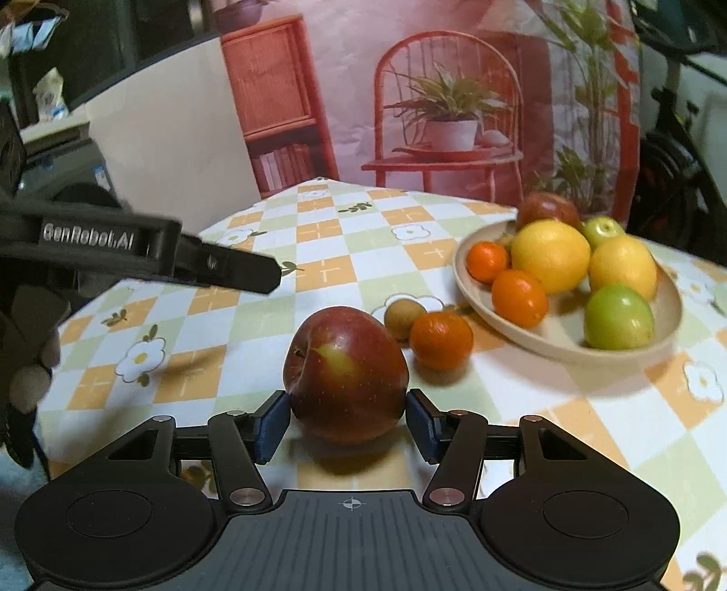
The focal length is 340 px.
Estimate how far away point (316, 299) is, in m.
0.286
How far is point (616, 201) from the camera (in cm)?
84.7
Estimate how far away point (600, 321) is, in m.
0.158
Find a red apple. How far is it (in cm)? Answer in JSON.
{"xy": [344, 370], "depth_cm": 12.2}
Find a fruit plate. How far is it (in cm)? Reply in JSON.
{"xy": [566, 335], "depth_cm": 19.5}
